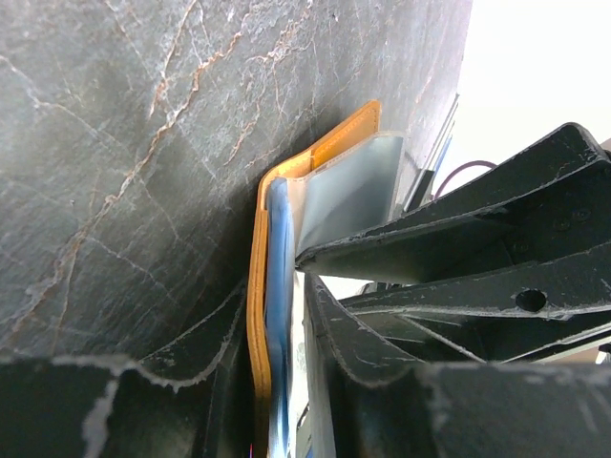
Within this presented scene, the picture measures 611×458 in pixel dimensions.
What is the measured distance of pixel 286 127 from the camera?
147 mm

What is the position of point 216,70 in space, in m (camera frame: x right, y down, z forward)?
(-0.023, -0.040, 0.104)

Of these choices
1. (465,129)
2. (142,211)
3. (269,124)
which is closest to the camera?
(142,211)

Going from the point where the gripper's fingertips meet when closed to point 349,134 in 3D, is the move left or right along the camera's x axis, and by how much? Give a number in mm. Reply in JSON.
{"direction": "right", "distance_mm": 29}

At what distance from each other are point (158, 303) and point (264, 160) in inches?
2.34

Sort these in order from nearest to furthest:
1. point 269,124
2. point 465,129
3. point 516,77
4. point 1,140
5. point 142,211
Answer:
1. point 1,140
2. point 142,211
3. point 269,124
4. point 516,77
5. point 465,129

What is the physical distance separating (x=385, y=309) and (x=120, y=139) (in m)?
0.111

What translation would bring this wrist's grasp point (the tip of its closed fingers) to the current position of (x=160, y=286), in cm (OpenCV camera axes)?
(-2.8, -0.4, -4.4)

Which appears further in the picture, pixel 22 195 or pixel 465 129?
pixel 465 129

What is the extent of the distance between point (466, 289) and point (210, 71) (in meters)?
0.115

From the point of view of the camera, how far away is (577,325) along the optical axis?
0.501 feet

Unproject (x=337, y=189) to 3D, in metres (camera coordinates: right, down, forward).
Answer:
(0.014, -0.017, 0.180)

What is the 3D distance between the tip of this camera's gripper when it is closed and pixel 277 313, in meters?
0.030

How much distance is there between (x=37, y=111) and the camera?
0.065 metres

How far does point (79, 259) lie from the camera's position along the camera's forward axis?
0.261ft

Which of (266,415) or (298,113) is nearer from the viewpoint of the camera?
(266,415)

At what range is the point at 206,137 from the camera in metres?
0.107

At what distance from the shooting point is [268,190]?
138 mm

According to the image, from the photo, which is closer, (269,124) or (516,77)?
(269,124)

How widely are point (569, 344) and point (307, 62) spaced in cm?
14.8

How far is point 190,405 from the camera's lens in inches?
1.88

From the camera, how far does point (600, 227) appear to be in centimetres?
15.7

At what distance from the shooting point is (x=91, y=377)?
1.28 inches

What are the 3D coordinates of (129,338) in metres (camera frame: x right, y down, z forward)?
(-0.043, 0.027, 0.099)

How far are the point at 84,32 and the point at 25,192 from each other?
29 mm

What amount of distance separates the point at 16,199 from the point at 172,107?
1.57 inches

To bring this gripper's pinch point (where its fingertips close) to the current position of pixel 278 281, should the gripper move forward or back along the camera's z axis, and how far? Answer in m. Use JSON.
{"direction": "back", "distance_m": 0.025}
